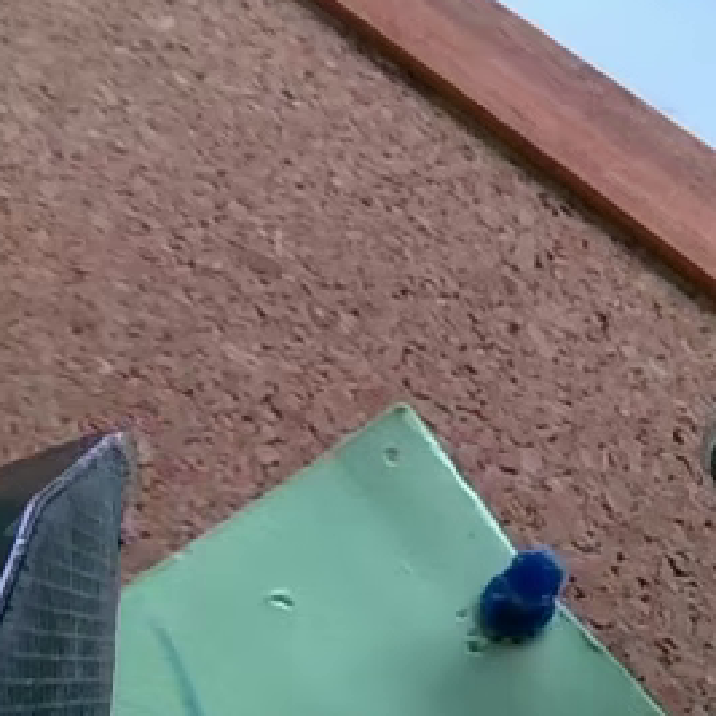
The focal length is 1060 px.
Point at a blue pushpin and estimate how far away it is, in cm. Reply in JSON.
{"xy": [518, 591], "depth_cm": 10.7}
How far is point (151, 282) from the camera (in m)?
0.132
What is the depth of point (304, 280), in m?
0.132
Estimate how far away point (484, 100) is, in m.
0.144
